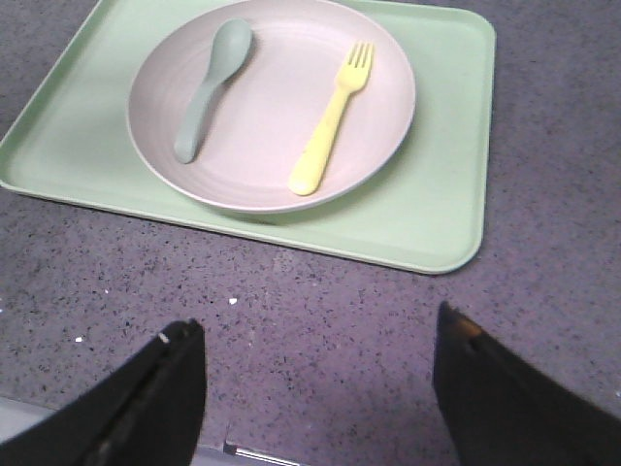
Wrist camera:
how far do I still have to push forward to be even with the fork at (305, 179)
~24.3cm

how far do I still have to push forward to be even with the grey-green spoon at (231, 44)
~36.1cm

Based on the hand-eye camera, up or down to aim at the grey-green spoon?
up

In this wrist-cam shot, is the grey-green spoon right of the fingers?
no

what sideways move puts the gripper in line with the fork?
left by 0.7cm

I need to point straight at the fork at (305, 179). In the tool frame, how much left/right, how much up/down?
left by 0.7cm, down by 2.3cm

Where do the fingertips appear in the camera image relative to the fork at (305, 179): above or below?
below

